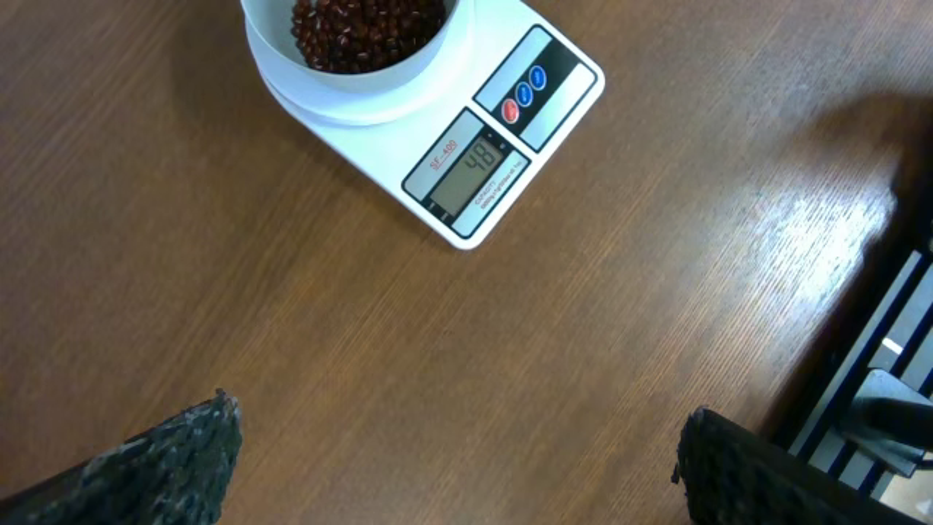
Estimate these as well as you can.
Along the gripper's pointing direction, the scale at [455, 136] lies ahead of the fingertips by 23.7 centimeters.
From the fingertips, the distance to the display at [481, 159] comes to 23.3 centimeters.
Lining up the fingers on the scale at [455, 136] means moving them 0.8 centimeters left and 1.2 centimeters up.
The side-to-side move that centers the gripper on the bowl at [273, 24] is 10.9 centimeters left.
The along-axis distance from the fingertips to the bowl at [273, 24] works out to 22.5 centimeters.
To face the bowl at [273, 24] head-on, the arm should shift in its camera frame up.
